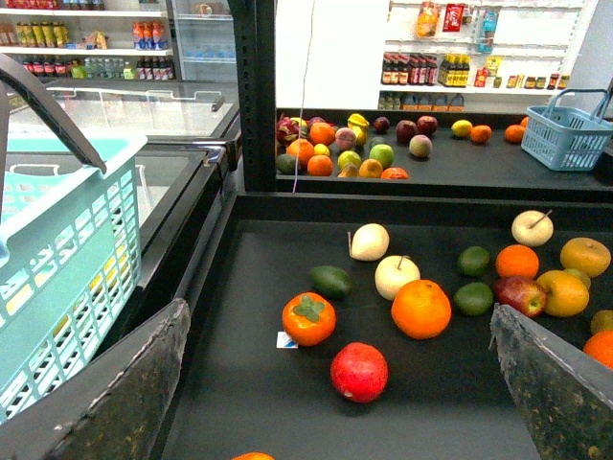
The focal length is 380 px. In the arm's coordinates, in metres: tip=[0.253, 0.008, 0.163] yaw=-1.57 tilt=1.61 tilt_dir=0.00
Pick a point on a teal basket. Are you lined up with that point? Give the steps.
Teal basket: at (57, 269)
Where the gripper would land, going straight down: below the image
Gap right in the image ~ -0.209 m
Gap up in the image ~ 0.184 m
Image right, in the arm's axes = (cos(yaw), sin(yaw)) = (cos(-1.57), sin(-1.57)) = (0.001, -1.000)
Image up, in the arm's axes = (-sin(yaw), cos(yaw)) = (1.000, 0.001)
Move = gap right * image right + gap up * image up = -0.209 * (0.001, -1.000) + 0.184 * (1.000, 0.001) = (0.184, 0.209) m
Target = tip + move = (0.253, 0.008) + (0.184, 0.209) = (0.437, 0.217) m
Distance to move = sqrt(0.184**2 + 0.209**2) = 0.278 m
Lined up (within 0.02 m)? 0.278 >= 0.02, so no
